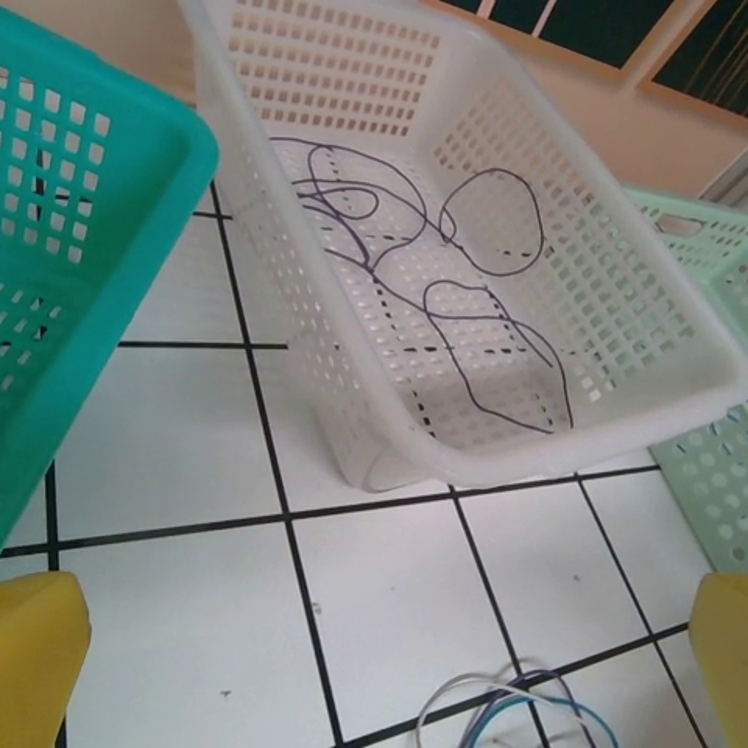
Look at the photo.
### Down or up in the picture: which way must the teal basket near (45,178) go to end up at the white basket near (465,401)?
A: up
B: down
B

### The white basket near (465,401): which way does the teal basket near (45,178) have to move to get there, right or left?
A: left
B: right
B

